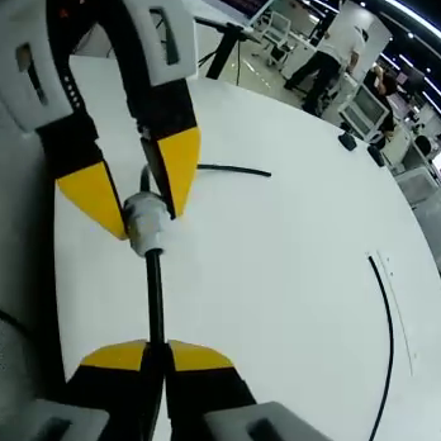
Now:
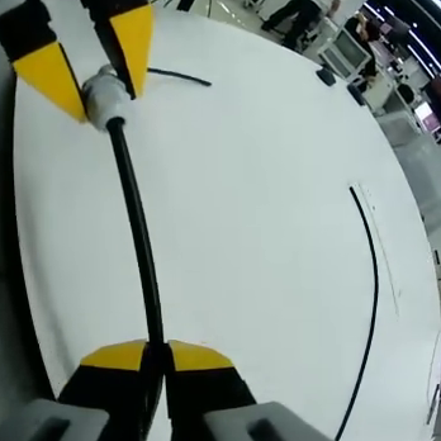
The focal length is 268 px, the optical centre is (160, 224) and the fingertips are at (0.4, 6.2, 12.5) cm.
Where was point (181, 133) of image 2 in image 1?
[215, 220]
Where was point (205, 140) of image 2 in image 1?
[237, 225]
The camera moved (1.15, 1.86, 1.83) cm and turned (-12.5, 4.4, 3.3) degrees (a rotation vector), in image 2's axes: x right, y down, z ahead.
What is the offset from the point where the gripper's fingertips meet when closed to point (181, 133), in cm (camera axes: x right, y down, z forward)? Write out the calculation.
In image 1: (215, 220)
Lens distortion: too large to triangulate
Depth ≈ 27.7 cm
Right of the camera ≈ 2.3 cm
Down from the camera ≈ -9.8 cm
From the fingertips = (right, down, depth) - fingertips = (2.3, -9.8, 27.7) - (0.4, 6.2, 12.5) = (1.9, -16.0, 15.2) cm
Between the fingers? no
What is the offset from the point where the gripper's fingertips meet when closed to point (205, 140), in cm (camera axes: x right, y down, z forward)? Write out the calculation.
In image 1: (237, 225)
Lens distortion: too large to triangulate
Depth ≈ 28.7 cm
Right of the camera ≈ 5.1 cm
Down from the camera ≈ -9.5 cm
From the fingertips = (right, down, depth) - fingertips = (5.1, -9.5, 28.7) - (0.4, 6.2, 12.5) = (4.7, -15.7, 16.2) cm
Between the fingers? no
